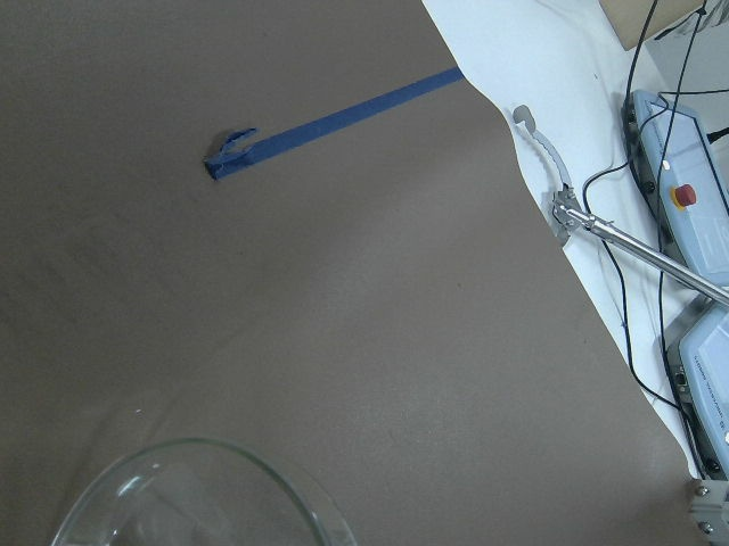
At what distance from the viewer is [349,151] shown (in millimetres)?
303

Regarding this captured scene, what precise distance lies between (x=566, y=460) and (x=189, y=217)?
0.271 m

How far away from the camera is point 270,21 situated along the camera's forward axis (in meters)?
0.295

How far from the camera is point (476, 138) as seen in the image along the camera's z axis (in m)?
0.372

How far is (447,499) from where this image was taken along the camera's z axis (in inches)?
10.87

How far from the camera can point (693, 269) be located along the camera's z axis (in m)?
0.696

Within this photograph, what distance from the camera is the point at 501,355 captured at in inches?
12.97

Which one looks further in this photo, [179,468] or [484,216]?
[484,216]

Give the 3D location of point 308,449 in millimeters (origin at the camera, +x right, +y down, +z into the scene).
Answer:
(-26, 79, 240)

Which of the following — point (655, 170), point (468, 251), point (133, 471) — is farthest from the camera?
point (655, 170)

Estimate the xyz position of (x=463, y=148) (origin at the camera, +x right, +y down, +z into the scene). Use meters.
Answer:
(0.067, -0.087, 0.361)

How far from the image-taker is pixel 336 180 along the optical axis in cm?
29.2

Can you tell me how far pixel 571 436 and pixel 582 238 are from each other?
1.079 feet

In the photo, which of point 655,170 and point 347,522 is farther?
point 655,170

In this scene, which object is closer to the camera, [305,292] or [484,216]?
[305,292]

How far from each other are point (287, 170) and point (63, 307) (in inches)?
4.94

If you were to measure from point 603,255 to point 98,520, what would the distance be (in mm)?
593

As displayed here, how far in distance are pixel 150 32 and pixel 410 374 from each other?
214 millimetres

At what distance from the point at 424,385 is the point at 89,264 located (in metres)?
0.174

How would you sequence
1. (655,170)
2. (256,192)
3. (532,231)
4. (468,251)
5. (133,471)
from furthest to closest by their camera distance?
(655,170)
(532,231)
(468,251)
(256,192)
(133,471)

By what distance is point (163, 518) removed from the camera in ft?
0.652

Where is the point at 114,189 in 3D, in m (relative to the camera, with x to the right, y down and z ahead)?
(-0.105, -0.036, 0.222)

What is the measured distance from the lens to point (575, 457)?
1.124 ft
